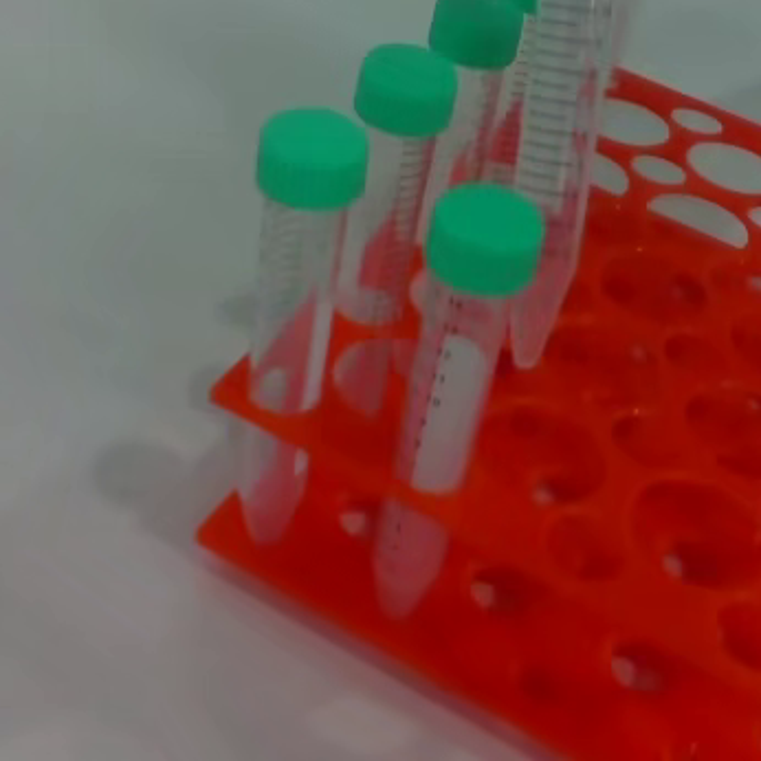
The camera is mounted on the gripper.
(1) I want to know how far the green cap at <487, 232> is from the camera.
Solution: ~24 cm
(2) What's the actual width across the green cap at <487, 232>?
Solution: ~2 cm
